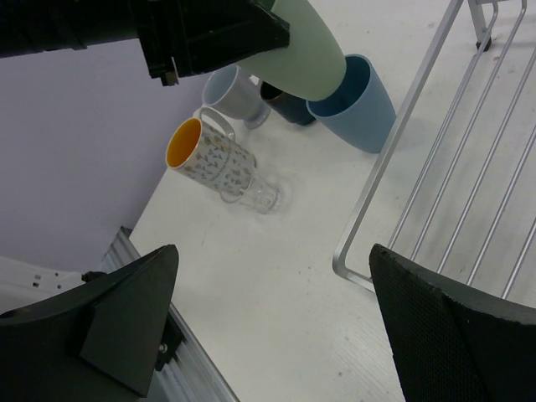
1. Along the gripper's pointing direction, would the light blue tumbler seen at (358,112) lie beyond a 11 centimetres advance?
Yes.
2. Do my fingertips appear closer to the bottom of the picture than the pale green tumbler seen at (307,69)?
Yes.
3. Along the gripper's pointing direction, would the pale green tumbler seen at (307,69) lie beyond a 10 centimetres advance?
Yes.
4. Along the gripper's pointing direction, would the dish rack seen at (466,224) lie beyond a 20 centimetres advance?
No.
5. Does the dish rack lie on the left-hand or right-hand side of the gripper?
Right.
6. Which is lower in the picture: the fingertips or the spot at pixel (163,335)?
The spot at pixel (163,335).
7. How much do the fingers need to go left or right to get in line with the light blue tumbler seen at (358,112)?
Right: 8.5 centimetres.
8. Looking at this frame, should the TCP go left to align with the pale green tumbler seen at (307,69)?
No.
